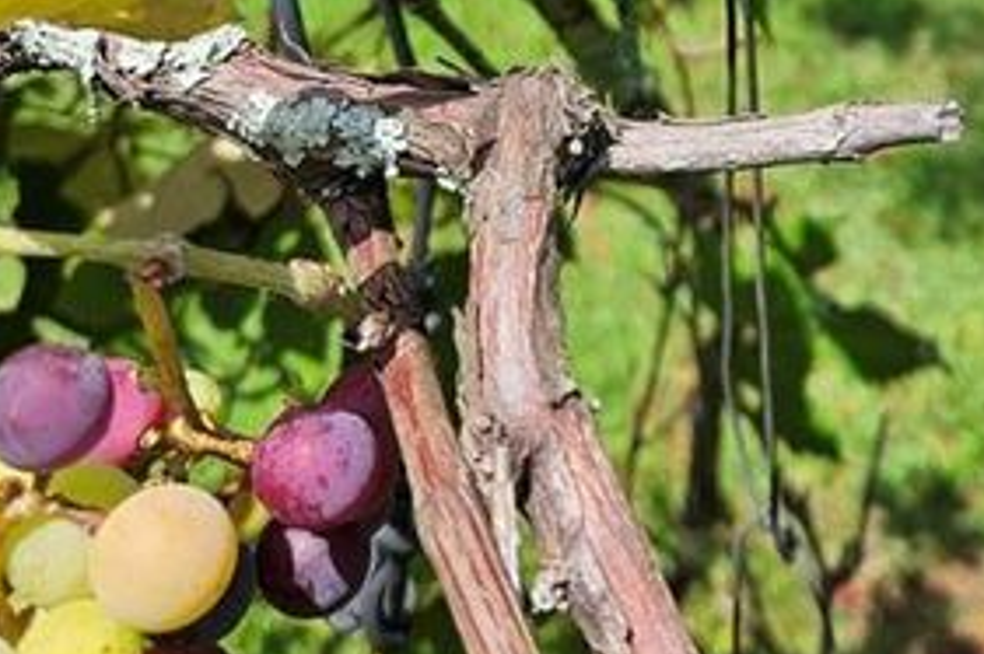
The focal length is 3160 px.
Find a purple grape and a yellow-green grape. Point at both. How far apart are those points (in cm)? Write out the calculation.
Purple grape: at (320, 470), depth ~ 40.9 cm
Yellow-green grape: at (166, 554), depth ~ 40.6 cm
Difference across the image ~ 2.2 cm
Depth difference = 40.9 - 40.6 = 0.3 cm
Distance = sqrt(difference across the image**2 + depth difference**2) = sqrt(2.2**2 + 0.3**2) = 2.2 cm
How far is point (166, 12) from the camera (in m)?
0.410
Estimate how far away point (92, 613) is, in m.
0.411
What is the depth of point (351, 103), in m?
0.421
